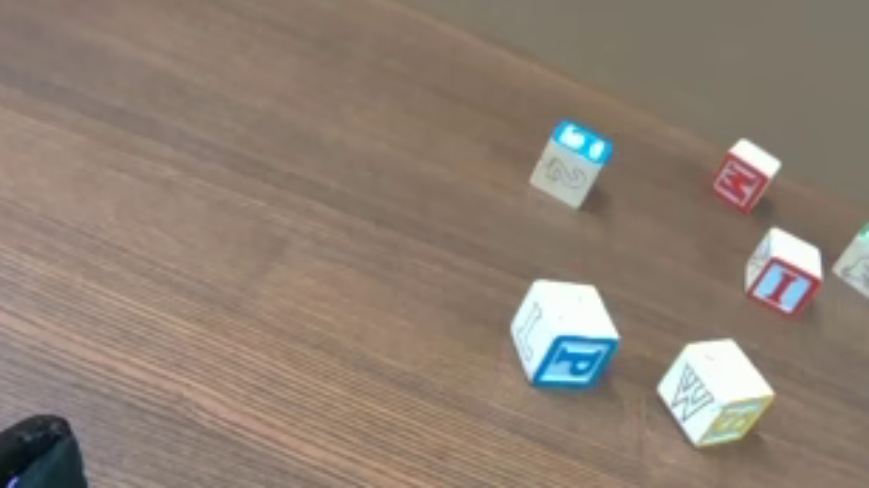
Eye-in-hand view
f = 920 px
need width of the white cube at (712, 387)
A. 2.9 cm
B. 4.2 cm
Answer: B
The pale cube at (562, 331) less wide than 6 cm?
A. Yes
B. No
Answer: A
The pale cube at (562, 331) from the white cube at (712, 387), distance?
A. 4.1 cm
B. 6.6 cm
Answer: B
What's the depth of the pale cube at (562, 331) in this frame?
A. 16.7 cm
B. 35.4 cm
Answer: B
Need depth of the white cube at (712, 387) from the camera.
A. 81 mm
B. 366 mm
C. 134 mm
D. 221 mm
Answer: B
